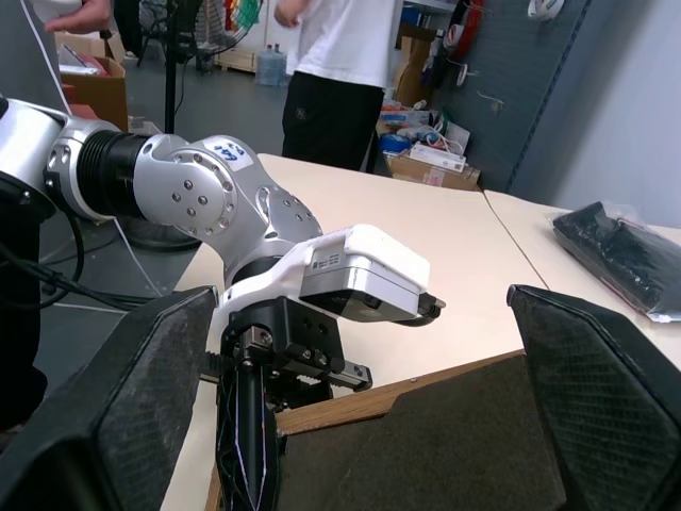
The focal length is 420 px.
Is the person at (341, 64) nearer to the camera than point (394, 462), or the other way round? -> point (394, 462)
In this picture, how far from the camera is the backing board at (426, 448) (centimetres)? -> 11.4 cm
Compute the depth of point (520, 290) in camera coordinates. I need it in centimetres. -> 9.6 cm
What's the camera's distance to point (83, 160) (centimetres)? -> 25.9 cm
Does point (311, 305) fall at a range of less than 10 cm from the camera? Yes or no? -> no
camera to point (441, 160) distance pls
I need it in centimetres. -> 138.3 cm
